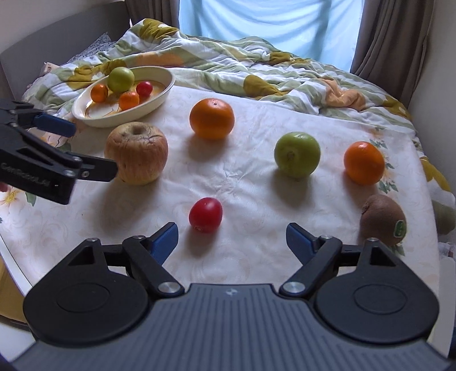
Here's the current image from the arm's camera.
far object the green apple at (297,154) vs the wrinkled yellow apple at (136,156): green apple
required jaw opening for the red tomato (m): 0.028
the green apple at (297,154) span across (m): 0.051
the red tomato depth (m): 0.178
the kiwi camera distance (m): 0.162
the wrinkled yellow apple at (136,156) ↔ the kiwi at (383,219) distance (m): 0.242
